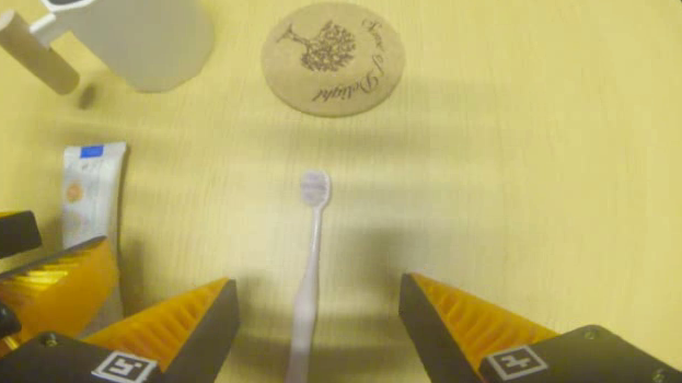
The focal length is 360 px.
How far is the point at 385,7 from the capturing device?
218 mm

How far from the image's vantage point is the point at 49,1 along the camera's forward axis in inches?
4.06

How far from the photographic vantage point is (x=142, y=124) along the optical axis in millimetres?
205

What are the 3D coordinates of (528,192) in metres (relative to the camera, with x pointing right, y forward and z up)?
(0.116, 0.198, -0.005)

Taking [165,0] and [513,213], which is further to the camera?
[513,213]

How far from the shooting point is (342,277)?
192 millimetres

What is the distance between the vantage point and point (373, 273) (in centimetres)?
19.2

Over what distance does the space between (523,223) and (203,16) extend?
0.818ft

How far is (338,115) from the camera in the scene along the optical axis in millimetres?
203

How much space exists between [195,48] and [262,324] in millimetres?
194

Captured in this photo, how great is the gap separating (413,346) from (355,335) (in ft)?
0.114

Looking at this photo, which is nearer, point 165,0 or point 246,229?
point 165,0

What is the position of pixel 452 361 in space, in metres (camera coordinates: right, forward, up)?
(0.034, 0.094, -0.061)

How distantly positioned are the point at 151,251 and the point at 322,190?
0.114 meters

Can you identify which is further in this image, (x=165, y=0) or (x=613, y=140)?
(x=613, y=140)

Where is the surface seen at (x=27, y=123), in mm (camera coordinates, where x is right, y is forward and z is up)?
(-263, 204, 49)

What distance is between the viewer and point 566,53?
0.695ft

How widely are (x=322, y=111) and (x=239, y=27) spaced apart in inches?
3.86

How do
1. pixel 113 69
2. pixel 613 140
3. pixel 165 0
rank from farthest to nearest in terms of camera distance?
pixel 613 140
pixel 113 69
pixel 165 0

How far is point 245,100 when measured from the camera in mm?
207

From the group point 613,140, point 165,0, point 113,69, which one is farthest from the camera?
point 613,140

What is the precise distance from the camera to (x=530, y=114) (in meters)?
0.205
